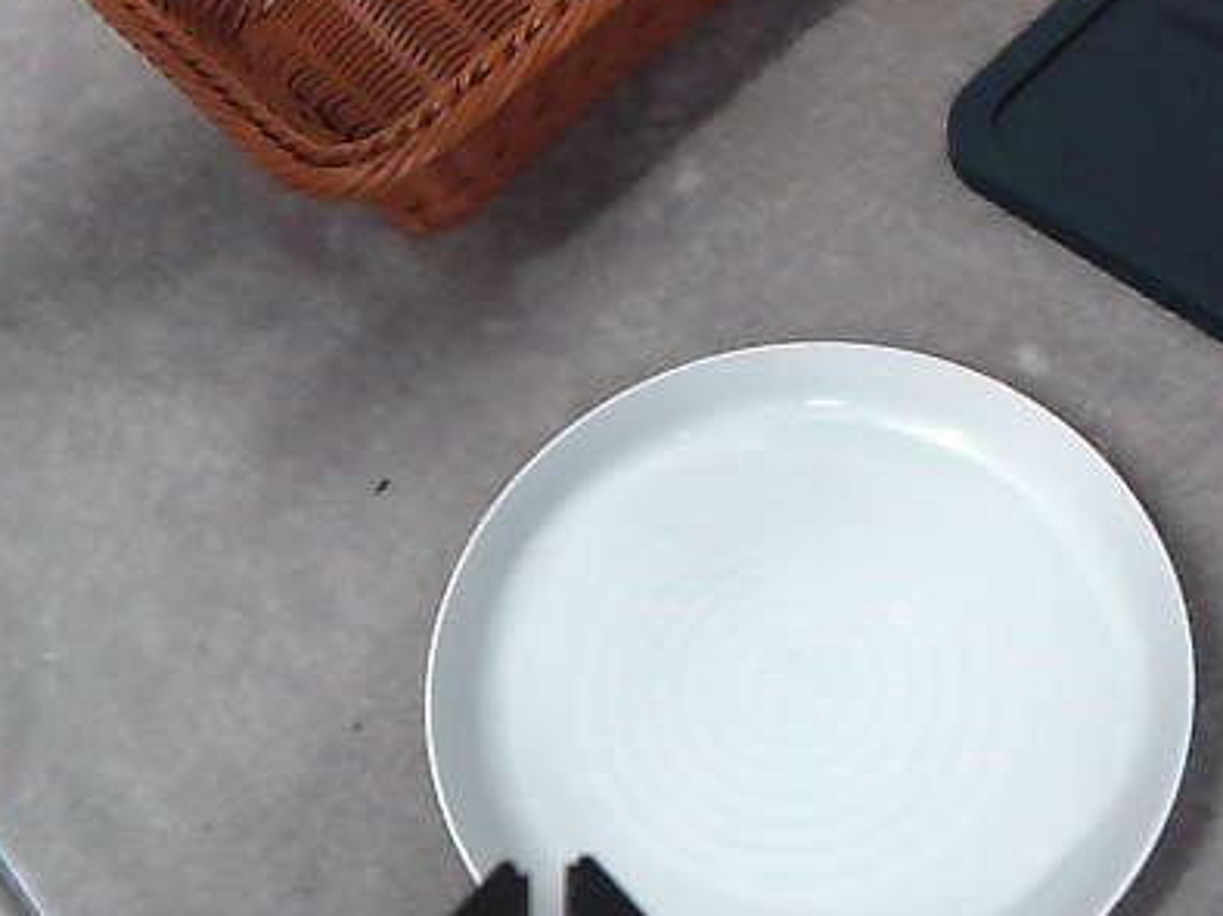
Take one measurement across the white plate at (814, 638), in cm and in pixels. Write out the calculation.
Actual span ≈ 18.5 cm
Edge pixels: (462, 556), (1164, 816)
Span in the image = √((1164 - 462)² + (816 - 556)²) = 749 px
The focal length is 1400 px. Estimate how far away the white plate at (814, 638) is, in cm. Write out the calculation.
Depth = focal length · actual span / span in the image = 1400 · 18.5 / 749 = 34.6 cm
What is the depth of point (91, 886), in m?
0.392
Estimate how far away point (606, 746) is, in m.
0.363
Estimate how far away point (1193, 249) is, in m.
0.377
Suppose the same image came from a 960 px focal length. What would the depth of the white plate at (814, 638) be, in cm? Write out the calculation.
Depth = focal length · actual span / span in the image = 960 · 18.5 / 749 = 23.7 cm
